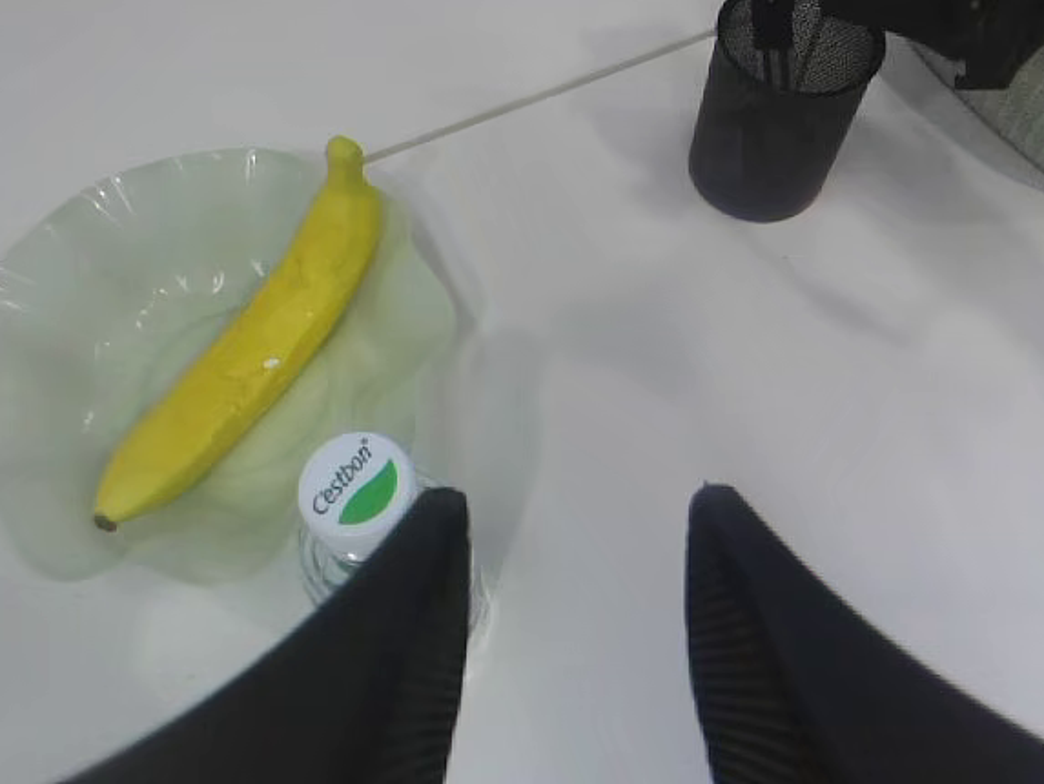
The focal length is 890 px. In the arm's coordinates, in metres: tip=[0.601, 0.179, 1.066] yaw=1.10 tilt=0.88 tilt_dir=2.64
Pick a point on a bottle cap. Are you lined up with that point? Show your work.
Bottle cap: pixel (352, 482)
Where the gripper would land if it went straight down: (539, 737)
Error right in the picture ≈ -0.056 m
Error up in the picture ≈ 0.050 m
Picture right, in the arm's axes = (cos(yaw), sin(yaw)) = (cos(1.10), sin(1.10)) = (0.454, 0.891)
Picture up, in the arm's axes = (-sin(yaw), cos(yaw)) = (-0.891, 0.454)
Move = error right × picture right + error up × picture up = -0.056 × (0.454, 0.891) + 0.050 × (-0.891, 0.454) = (-0.070, -0.027) m
New position = tip + move = (0.601, 0.179) + (-0.070, -0.027) = (0.531, 0.152) m
Length of the move = √((-0.070)² + (-0.027)²) = 0.075 m
Lined up (within 0.02 m)? 0.075 ≥ 0.02, so no
